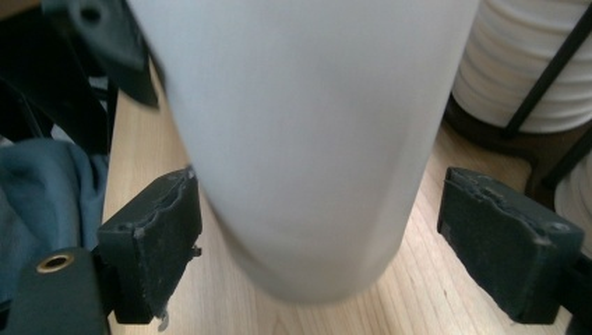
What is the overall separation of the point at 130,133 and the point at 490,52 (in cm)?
29.2

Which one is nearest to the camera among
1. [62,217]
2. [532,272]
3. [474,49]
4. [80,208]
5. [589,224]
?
[532,272]

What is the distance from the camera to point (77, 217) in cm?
22.5

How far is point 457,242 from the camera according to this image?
0.084m

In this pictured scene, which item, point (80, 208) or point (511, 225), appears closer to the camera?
point (511, 225)

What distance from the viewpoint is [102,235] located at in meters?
0.064

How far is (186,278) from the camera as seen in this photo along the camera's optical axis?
0.200m

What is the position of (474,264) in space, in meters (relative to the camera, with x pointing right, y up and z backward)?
(0.046, -0.025, -0.078)

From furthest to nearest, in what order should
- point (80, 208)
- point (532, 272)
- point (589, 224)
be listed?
point (80, 208) > point (589, 224) > point (532, 272)

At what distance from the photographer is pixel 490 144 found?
19.5 cm

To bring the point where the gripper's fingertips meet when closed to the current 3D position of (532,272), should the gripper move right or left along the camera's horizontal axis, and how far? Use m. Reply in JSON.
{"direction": "right", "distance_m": 0.039}

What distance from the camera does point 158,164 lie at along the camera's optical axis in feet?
0.850

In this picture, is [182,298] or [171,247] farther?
[182,298]

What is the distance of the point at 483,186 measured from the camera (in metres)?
0.077

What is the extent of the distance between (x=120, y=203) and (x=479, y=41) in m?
0.277

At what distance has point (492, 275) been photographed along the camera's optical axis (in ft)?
0.235

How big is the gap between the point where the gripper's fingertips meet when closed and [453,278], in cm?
11.1

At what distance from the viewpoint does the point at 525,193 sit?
0.586 feet

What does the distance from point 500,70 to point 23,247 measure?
0.299m

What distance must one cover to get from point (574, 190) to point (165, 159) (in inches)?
10.79

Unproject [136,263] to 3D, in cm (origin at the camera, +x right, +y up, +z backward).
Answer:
(-3.4, -2.0, -6.4)

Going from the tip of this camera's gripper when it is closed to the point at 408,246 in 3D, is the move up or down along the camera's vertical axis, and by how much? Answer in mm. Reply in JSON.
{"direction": "down", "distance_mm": 41}

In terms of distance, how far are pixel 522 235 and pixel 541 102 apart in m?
0.144

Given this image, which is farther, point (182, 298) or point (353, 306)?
point (182, 298)

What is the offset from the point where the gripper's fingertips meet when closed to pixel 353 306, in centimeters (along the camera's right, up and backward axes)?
(2.4, -7.2, -5.8)

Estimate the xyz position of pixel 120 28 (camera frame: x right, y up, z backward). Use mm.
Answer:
(-44, 35, -76)

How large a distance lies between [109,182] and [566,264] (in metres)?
0.292
